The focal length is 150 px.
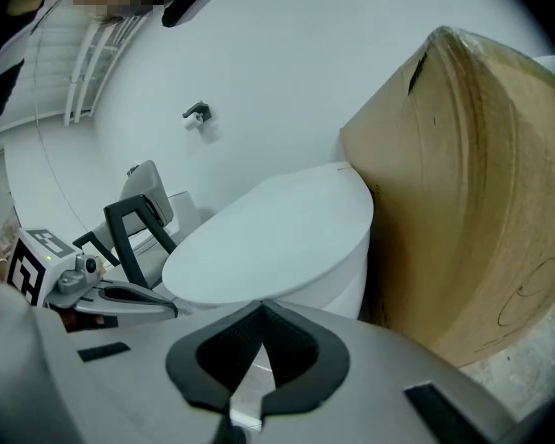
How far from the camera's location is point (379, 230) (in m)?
0.312

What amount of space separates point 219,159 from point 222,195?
0.872 ft

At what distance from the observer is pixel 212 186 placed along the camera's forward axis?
1066 millimetres

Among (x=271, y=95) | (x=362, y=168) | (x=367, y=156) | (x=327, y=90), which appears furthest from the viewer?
(x=271, y=95)

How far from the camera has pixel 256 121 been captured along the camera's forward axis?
2.575ft

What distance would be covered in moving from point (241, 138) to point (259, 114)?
18.2 centimetres

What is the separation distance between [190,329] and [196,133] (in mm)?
1212

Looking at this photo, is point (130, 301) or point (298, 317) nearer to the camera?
point (298, 317)

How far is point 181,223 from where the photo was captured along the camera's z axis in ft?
2.955

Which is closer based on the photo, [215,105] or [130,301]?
[130,301]

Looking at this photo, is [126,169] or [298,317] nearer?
[298,317]

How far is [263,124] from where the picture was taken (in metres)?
0.784

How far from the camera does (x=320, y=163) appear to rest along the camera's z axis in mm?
807

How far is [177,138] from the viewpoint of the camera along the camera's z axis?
950 mm

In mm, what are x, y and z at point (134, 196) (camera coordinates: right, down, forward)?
(-350, -66, 277)

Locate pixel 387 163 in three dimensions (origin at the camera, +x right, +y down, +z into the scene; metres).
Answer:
(0.186, -0.098, 0.219)

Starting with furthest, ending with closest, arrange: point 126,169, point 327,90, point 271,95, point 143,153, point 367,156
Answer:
point 126,169, point 143,153, point 271,95, point 327,90, point 367,156

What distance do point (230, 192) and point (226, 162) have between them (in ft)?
0.706

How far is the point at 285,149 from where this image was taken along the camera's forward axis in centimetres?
82.4

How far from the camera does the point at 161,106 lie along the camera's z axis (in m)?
0.844

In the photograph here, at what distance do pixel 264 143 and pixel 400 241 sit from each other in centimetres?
84.3

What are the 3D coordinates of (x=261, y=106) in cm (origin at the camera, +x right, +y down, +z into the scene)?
(-7.9, -65.9, 73.9)

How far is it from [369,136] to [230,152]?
85.1cm
